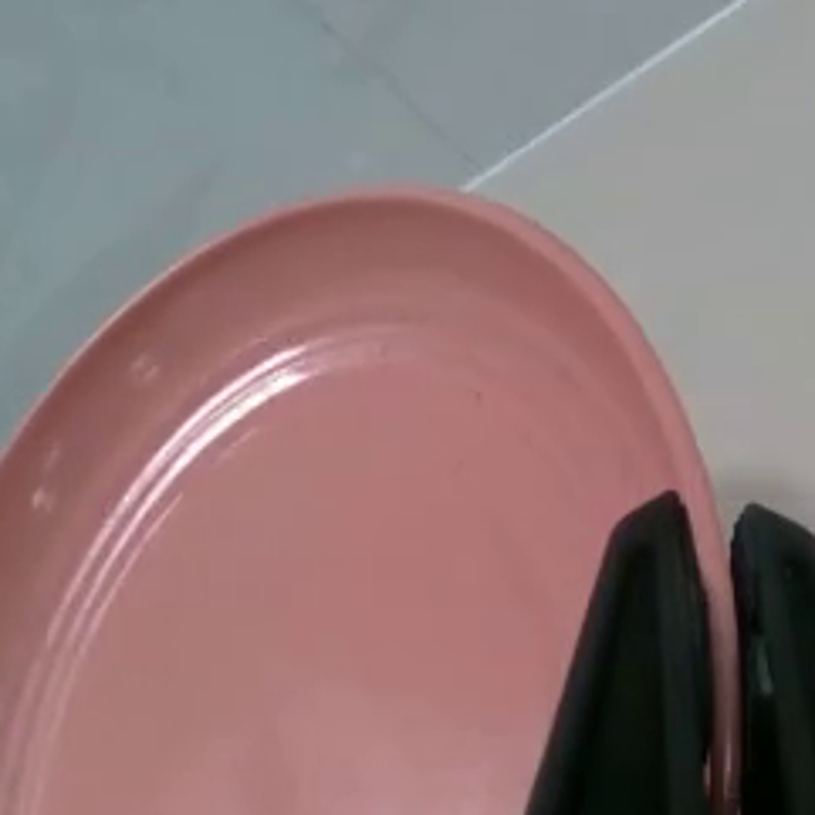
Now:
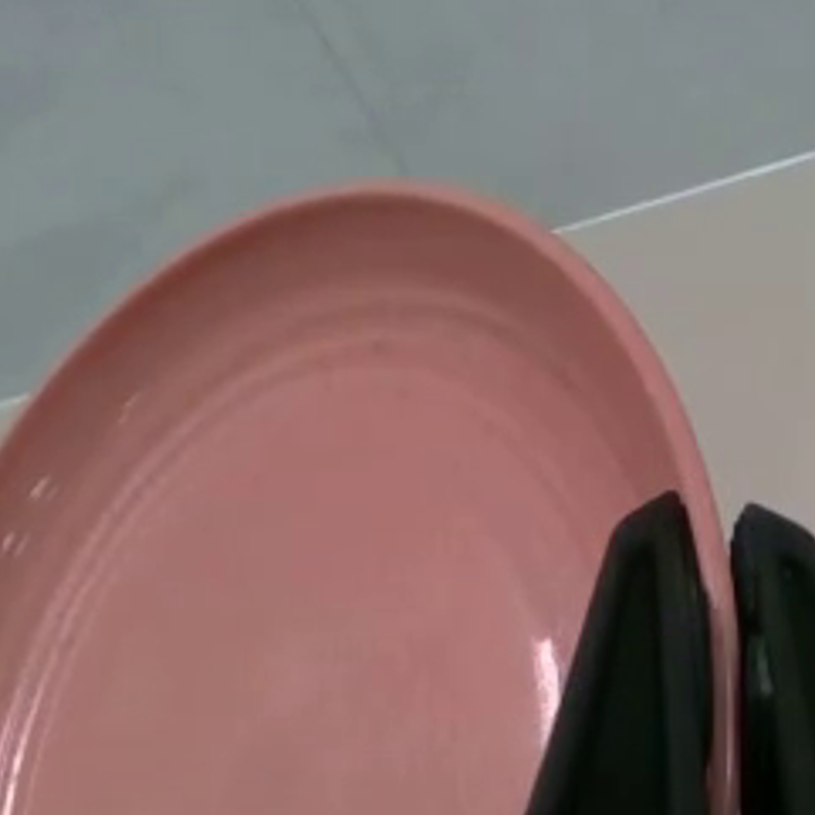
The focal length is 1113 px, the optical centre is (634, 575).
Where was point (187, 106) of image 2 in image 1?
[181, 97]
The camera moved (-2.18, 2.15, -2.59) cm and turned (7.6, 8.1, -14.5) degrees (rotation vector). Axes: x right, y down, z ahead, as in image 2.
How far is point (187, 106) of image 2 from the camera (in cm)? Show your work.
Same point in image 1: (181, 97)
Lens distortion: small
Without the rotation = (181, 97) rotated by (-7.6, -8.1, 14.5) degrees = (139, 123)
Parallax in x = 139 - 187 = -48 px
Pixels from centre = 139 - 634 = -495 px
Depth = (focal length * move right - pixels from centre * move ahead) / parallax = (1113 * (-2.18) - (-495) * (-2.59)) / (-48) = (-2426.34 - 1282.05) / (-48) = -3708.39 / (-48) = 77.3 cm
